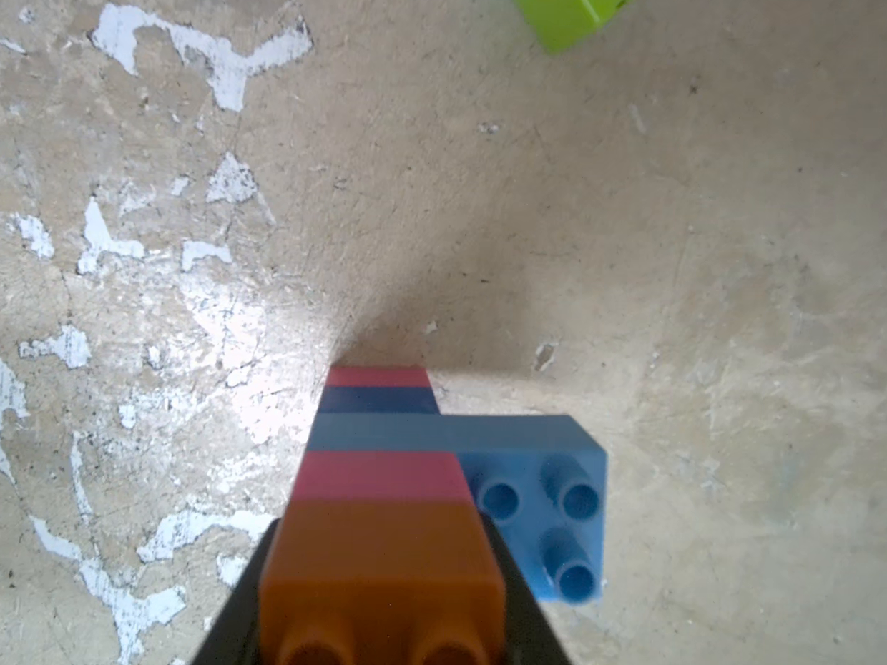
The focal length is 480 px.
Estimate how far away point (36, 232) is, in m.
0.149
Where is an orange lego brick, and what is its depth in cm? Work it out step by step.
Position in the image: (383, 585)
Edge pixels: (259, 599), (504, 599)
Apparent size = 504 - 259 = 245 px
Real size ≈ 3.2 cm
Depth = focal length * real size / apparent size = 480 * 3.2 / 245 = 6.3 cm
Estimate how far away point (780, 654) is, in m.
0.179
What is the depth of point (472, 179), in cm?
14.6
